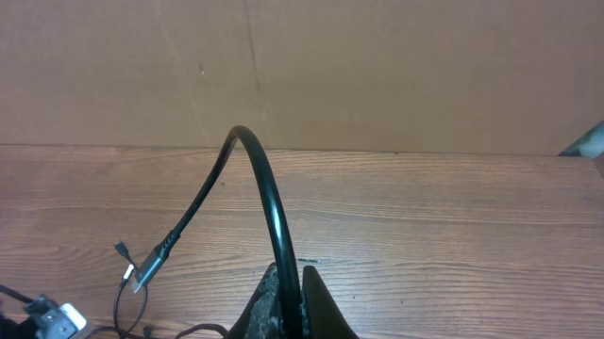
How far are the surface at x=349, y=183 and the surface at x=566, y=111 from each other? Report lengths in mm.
around 433 millimetres
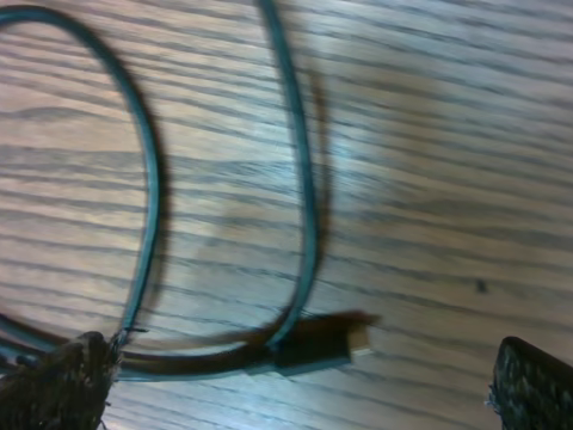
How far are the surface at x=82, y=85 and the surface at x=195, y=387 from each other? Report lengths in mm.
around 112 millimetres
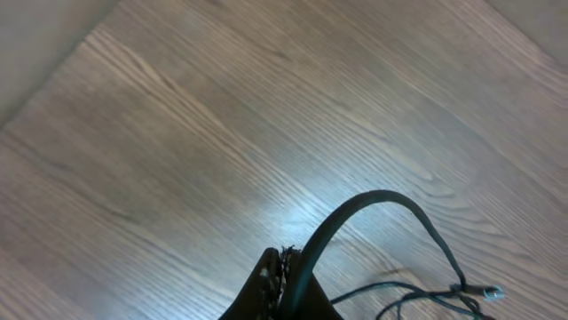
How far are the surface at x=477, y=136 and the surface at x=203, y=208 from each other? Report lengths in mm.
around 392 millimetres
